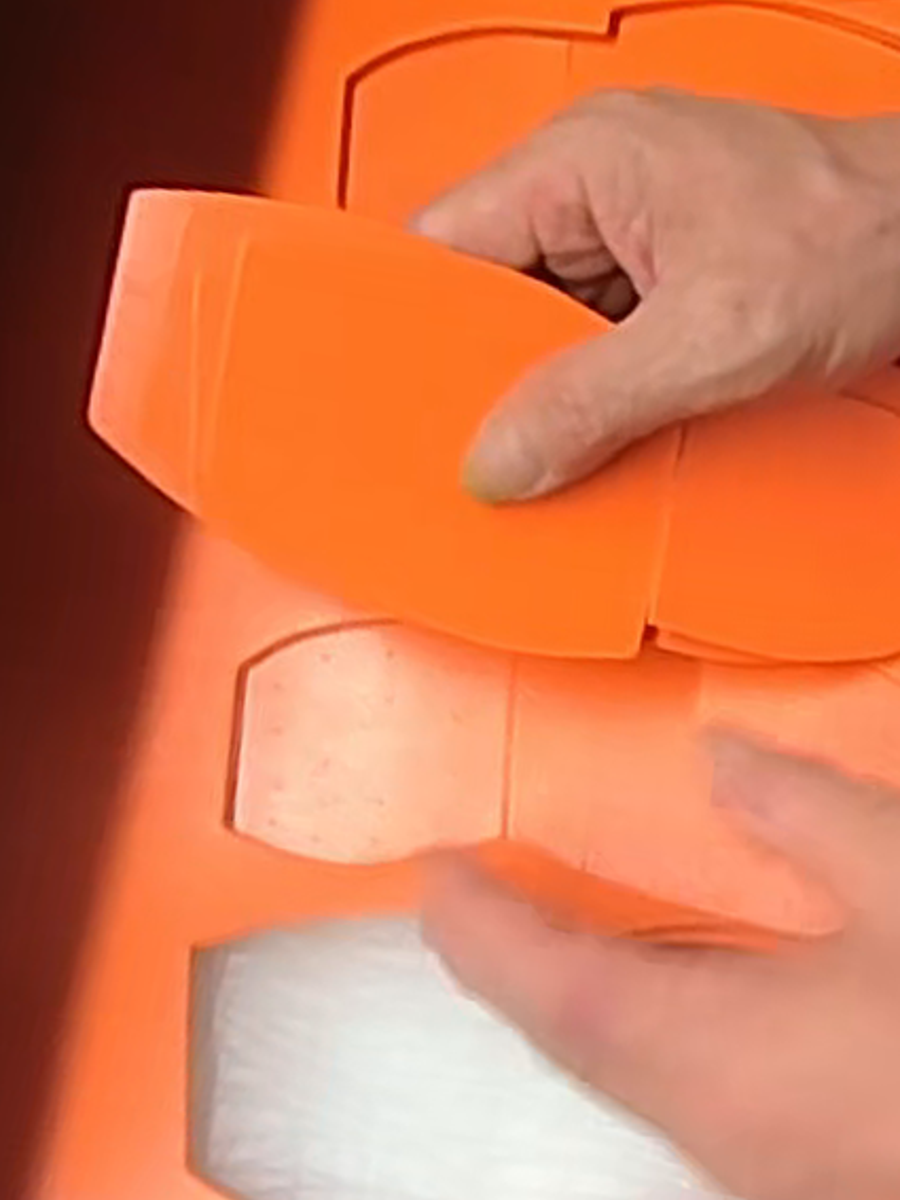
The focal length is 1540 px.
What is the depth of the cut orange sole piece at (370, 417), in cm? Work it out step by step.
Opposite edges: (100, 341), (666, 505)
Real size ≈ 12.3 cm
Apparent size = sqrt((666 - 100)^2 + (505 - 341)^2) = 589 px
Distance = focal length * real size / apparent size = 1540 * 12.3 / 589 = 32.2 cm
